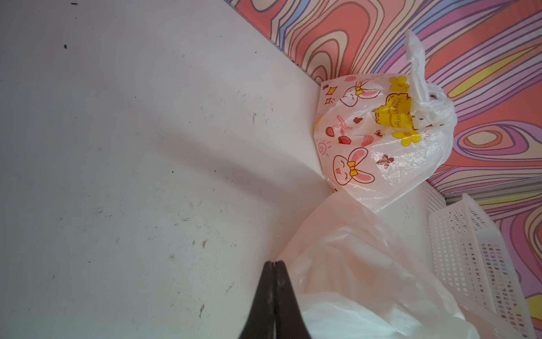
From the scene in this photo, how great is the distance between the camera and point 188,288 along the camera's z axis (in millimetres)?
205

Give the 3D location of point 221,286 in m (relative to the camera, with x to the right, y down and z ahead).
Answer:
(-0.060, 0.132, 0.223)

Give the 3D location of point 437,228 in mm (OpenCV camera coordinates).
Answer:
(478, 169, 548)

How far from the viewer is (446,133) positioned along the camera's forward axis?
0.30 m

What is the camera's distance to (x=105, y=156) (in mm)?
201

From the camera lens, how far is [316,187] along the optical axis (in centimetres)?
36.3

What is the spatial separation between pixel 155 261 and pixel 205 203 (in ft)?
0.25

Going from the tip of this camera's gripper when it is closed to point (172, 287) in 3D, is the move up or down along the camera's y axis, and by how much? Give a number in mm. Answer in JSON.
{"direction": "down", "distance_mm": 68}

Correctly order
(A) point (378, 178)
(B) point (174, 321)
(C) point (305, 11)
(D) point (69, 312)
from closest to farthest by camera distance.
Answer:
(D) point (69, 312) → (B) point (174, 321) → (A) point (378, 178) → (C) point (305, 11)

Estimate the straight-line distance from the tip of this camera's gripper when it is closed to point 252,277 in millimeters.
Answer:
174

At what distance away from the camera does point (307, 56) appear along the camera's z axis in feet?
1.55

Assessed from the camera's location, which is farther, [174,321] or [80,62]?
[80,62]

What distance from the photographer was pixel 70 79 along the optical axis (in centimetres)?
20.5

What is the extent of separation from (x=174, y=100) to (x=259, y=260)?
9.26 inches

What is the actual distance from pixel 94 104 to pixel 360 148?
0.36 meters

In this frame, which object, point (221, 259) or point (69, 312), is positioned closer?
point (69, 312)

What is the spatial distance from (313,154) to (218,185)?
0.692 feet

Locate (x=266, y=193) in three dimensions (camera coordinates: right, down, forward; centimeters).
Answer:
(-0.8, 4.0, 29.7)

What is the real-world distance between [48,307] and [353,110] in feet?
1.39

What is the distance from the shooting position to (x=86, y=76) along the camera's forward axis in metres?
0.21

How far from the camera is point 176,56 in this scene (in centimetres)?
28.5

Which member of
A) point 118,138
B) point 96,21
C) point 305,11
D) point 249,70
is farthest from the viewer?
point 305,11

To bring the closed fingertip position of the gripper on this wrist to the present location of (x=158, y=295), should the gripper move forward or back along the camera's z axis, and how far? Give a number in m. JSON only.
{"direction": "forward", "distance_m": 0.094}

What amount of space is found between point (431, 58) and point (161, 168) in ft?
1.88

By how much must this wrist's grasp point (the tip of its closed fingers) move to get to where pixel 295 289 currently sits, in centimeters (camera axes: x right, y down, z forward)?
(2.6, 7.7, 11.5)

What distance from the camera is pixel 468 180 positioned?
2.222 feet
